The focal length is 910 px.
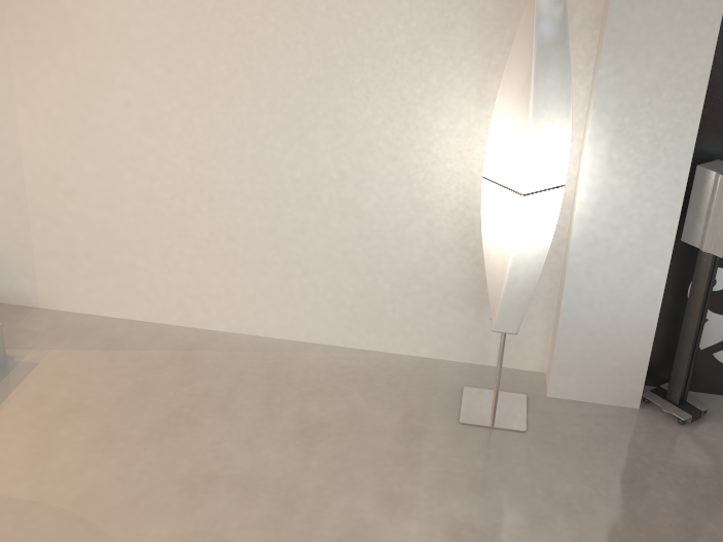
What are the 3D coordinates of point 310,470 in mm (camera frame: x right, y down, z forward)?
(-198, 768, 3523)

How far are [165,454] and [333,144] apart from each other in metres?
1.46

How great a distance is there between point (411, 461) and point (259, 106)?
1.62m

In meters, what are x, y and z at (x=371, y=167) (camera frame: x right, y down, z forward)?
(0.04, -0.45, 3.95)

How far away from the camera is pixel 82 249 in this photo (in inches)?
172

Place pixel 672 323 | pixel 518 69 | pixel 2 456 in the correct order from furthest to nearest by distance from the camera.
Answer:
pixel 672 323 > pixel 2 456 > pixel 518 69

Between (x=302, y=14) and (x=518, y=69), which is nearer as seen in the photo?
(x=518, y=69)

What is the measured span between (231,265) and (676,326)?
2028 mm

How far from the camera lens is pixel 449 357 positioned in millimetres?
4289

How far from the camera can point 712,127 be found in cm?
363

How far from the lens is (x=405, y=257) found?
4.10 metres

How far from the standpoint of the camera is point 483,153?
3.84 meters

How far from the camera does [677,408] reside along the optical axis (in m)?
3.95

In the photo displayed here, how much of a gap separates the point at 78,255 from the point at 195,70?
114 cm

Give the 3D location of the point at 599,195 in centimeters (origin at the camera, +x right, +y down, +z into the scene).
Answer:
(95, -30, 362)

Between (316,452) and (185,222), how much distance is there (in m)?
1.28

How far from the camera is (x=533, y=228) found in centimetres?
346

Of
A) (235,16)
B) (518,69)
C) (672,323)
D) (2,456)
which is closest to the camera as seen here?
(518,69)

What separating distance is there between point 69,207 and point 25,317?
0.62 meters

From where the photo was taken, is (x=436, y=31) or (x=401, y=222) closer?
(x=436, y=31)

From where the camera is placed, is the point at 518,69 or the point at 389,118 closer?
the point at 518,69

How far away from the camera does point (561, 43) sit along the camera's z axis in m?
3.20

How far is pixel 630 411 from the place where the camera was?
3984 mm
